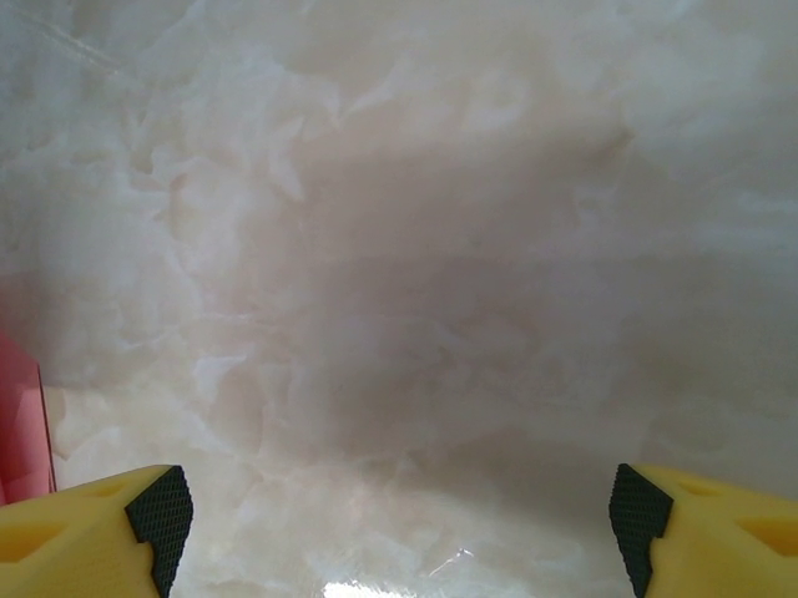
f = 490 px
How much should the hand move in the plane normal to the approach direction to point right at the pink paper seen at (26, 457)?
left 14.8 cm, down 6.6 cm
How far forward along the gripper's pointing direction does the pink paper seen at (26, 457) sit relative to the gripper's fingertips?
7.8 cm
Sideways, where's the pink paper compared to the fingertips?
left 14.8 cm
